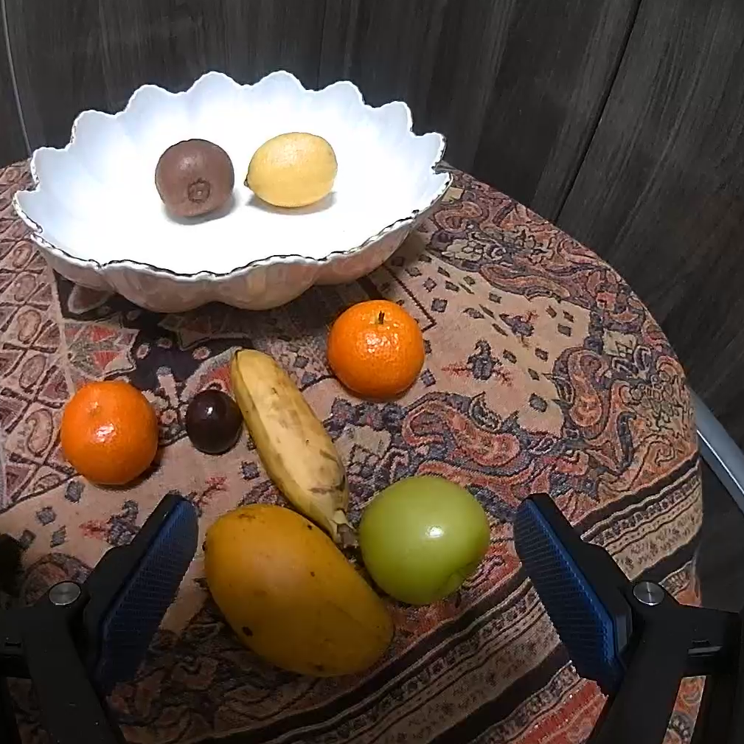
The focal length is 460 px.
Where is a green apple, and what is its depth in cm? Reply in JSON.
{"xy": [423, 532], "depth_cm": 14.8}
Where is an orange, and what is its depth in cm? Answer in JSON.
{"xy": [108, 422], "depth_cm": 16.6}
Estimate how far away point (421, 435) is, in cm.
21.6
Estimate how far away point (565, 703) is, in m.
0.136
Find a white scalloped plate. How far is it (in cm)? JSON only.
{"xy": [91, 209], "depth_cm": 27.3}
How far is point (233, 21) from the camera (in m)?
0.418
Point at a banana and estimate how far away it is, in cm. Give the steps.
Pixel: (301, 459)
Edge pixels: (263, 462), (325, 431)
Size in the image = √((325 − 263)² + (462 − 431)²) = 69 px
True size ≈ 2.9 cm
Distance from the camera = focal length × true size / size in the image = 460 × 2.9 / 69 = 19.3 cm
